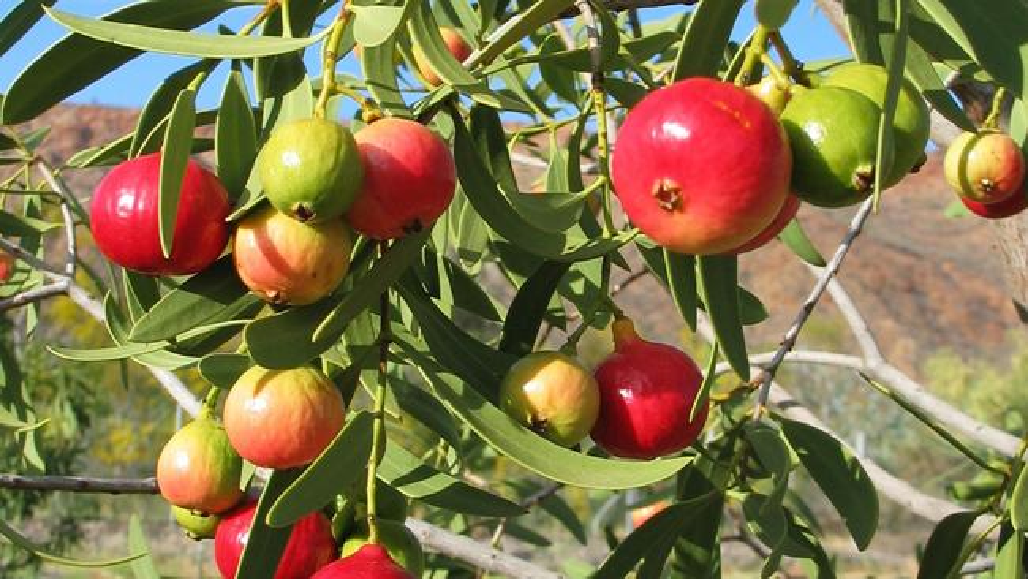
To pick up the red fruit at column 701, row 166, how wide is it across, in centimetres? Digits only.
2.5
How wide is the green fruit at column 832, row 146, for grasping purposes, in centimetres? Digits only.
1.8
